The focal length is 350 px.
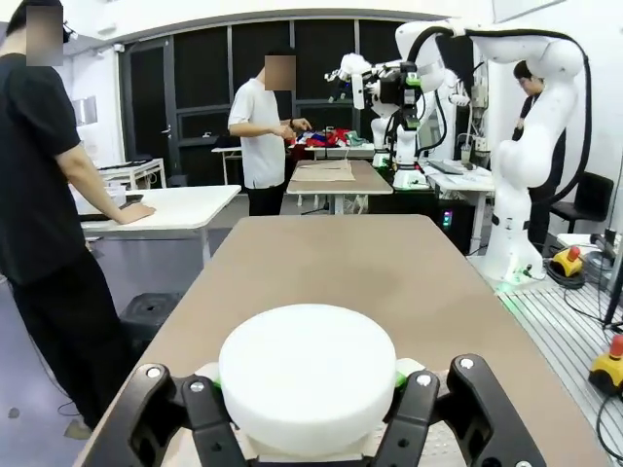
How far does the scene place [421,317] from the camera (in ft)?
1.81

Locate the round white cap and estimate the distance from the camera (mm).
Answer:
(307, 374), 101 mm

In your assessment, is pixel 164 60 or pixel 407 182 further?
pixel 164 60

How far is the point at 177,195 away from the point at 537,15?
4.04m

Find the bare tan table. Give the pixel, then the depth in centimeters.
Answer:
(331, 268), 74.6 centimeters

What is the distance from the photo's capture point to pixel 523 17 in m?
2.99

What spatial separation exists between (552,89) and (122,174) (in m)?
3.83

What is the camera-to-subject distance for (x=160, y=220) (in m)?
1.14

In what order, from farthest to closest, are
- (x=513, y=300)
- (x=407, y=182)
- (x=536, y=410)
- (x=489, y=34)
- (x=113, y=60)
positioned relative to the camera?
(x=113, y=60) → (x=407, y=182) → (x=513, y=300) → (x=489, y=34) → (x=536, y=410)

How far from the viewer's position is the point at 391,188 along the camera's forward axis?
191.8 cm

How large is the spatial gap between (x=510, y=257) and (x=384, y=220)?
1.266ft

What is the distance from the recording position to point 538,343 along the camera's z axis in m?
0.65

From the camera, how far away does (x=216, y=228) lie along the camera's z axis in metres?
3.79

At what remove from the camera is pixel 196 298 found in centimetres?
63.3

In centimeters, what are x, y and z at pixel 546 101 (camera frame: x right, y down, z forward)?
(62.4, -36.6, 73.4)

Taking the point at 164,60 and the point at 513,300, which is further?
the point at 164,60

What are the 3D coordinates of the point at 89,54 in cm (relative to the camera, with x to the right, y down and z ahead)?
(-324.1, -271.3, 393.5)

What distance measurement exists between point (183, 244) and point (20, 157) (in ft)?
9.56

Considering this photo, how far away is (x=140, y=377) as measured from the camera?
105 mm
